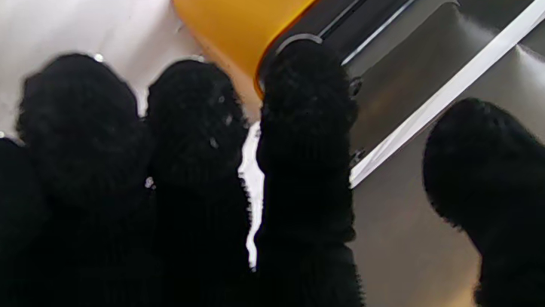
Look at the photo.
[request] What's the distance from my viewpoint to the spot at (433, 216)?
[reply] The spot at (433, 216) has a depth from the camera of 47.1cm.
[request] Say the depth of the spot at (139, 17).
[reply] The range from the camera to the spot at (139, 17) is 16.3cm.
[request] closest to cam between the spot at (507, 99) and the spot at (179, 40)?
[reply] Out of the spot at (507, 99) and the spot at (179, 40), closest to the camera is the spot at (179, 40).
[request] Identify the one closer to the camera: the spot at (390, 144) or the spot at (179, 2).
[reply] Of the spot at (390, 144) and the spot at (179, 2), the one in front from the camera's view is the spot at (179, 2).
